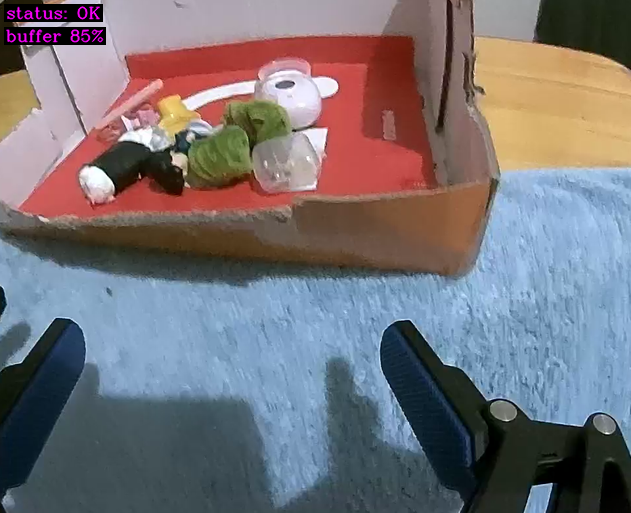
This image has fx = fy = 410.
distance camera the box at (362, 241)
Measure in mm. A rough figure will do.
156 mm
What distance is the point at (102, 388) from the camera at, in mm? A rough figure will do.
148 mm
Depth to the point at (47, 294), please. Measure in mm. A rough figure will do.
178 mm
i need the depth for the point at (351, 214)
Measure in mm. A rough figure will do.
138 mm
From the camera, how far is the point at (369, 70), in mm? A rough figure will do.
296 mm
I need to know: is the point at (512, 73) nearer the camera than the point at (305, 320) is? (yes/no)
no
